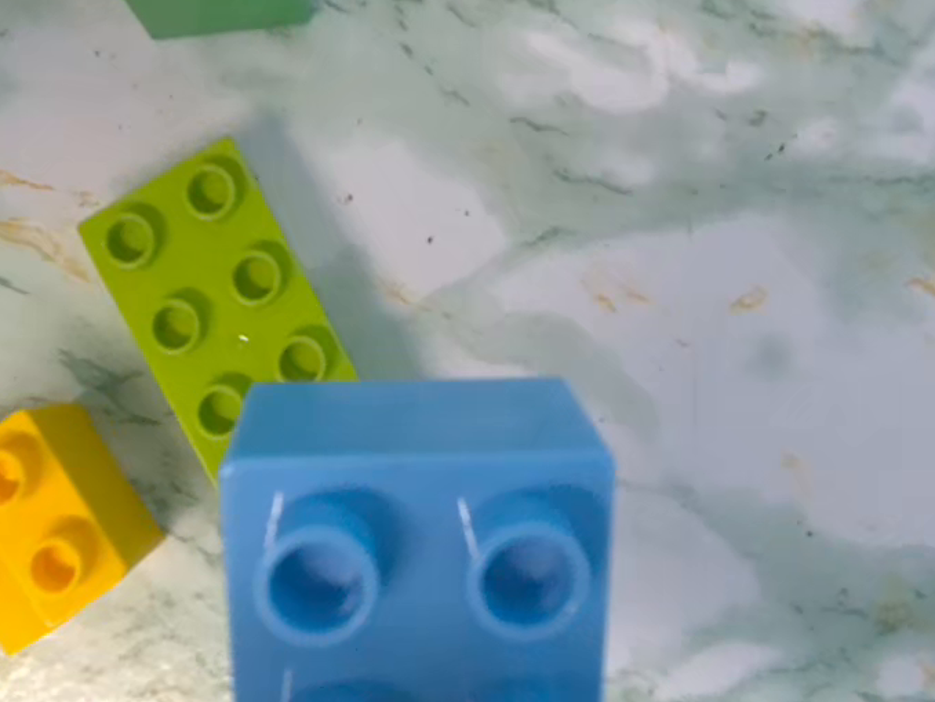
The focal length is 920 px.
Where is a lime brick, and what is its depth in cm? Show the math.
Pixel: (204, 276)
Edge pixels: (142, 349), (298, 265)
Apparent size = sqrt((298 - 142)^2 + (349 - 265)^2) = 177 px
Physical size ≈ 3.1 cm
Distance = focal length * physical size / apparent size = 920 * 3.1 / 177 = 16.1 cm
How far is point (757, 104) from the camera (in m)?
0.19
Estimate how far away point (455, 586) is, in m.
0.07
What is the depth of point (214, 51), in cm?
18.4
